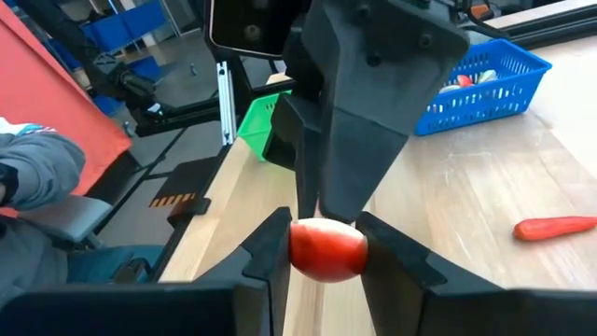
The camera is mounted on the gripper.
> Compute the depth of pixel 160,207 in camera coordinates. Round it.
196 centimeters
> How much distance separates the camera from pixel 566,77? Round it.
38 centimeters
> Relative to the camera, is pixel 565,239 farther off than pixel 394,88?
yep
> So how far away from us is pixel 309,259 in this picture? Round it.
9 centimeters
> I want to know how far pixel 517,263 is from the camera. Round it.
22 centimeters
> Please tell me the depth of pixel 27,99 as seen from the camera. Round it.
172 centimeters
